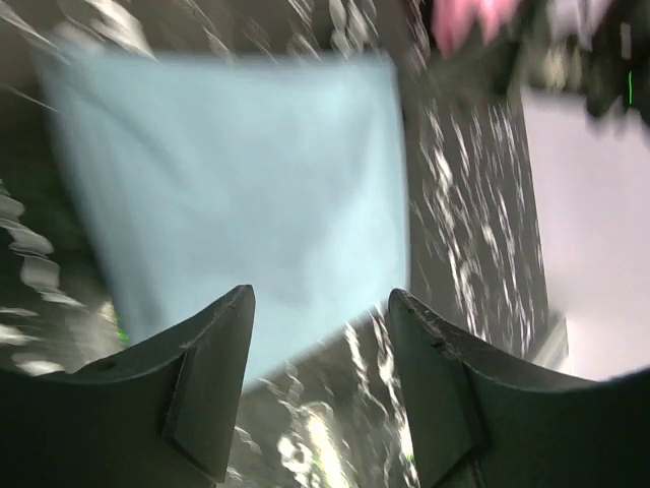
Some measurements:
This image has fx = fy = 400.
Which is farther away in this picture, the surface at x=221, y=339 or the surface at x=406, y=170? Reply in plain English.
For the surface at x=221, y=339 versus the surface at x=406, y=170, the deeper object is the surface at x=406, y=170.

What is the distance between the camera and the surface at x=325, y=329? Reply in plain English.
The scene depth at the surface at x=325, y=329 is 34.8 cm.

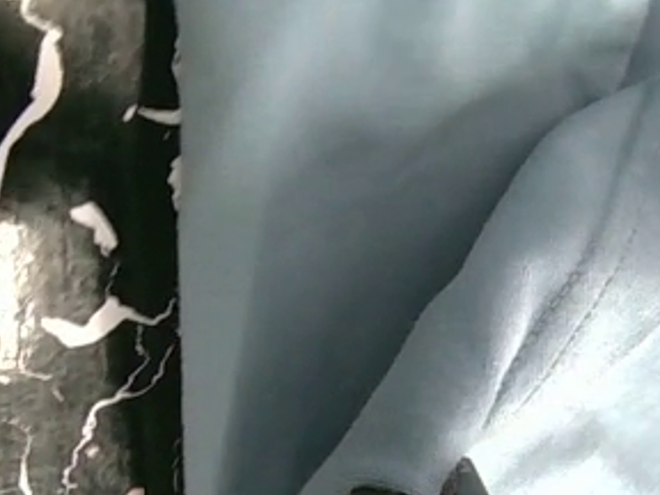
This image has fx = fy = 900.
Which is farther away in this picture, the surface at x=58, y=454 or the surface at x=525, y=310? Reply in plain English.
For the surface at x=58, y=454 versus the surface at x=525, y=310, the deeper object is the surface at x=58, y=454.

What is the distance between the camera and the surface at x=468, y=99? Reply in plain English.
The scene depth at the surface at x=468, y=99 is 18.6 cm.

